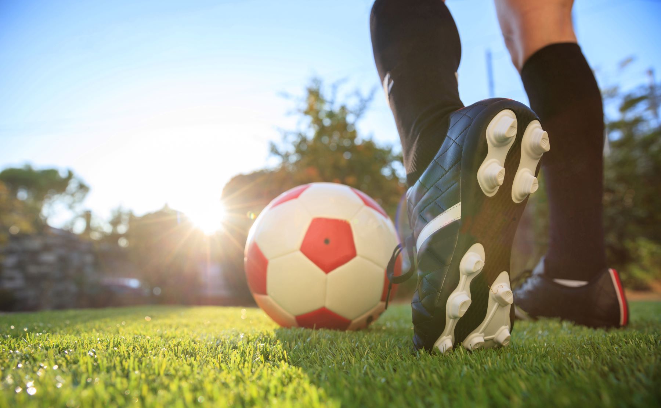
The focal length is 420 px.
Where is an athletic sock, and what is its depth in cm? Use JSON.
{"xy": [570, 158], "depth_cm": 55.5}
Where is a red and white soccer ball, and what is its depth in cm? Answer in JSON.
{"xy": [321, 258], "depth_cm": 62.8}
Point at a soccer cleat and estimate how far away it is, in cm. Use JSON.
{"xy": [472, 225], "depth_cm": 37.5}
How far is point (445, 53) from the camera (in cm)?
45.6
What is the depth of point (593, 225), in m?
0.545
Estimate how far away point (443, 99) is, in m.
0.435
